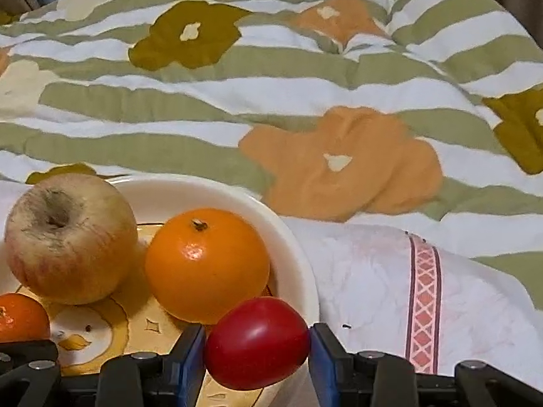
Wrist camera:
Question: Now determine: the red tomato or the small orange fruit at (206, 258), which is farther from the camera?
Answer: The small orange fruit.

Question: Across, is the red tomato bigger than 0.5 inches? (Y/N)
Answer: Y.

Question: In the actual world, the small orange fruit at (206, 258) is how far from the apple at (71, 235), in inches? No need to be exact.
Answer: 3 inches.

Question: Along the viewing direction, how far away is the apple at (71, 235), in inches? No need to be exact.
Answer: 8 inches.

